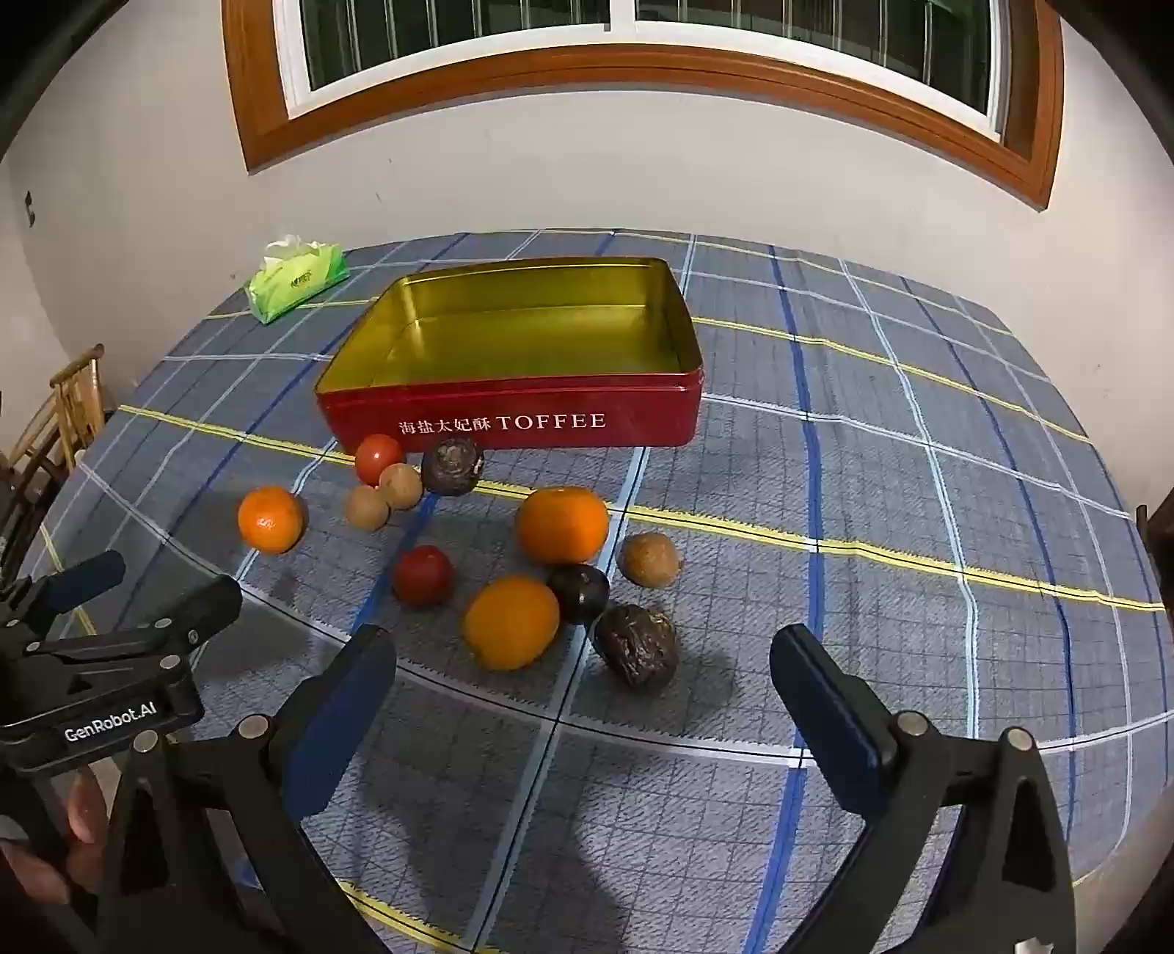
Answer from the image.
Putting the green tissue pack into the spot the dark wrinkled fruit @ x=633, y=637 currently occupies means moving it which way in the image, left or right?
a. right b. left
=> a. right
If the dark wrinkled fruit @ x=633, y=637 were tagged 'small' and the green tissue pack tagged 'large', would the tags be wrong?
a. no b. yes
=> a. no
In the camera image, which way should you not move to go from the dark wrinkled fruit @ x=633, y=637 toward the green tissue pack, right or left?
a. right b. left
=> a. right
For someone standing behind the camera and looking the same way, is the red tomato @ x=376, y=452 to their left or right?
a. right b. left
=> b. left
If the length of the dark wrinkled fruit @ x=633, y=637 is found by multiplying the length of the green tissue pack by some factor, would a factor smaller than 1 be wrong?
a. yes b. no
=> b. no
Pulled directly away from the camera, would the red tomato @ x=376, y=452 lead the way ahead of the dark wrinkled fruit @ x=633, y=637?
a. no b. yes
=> b. yes
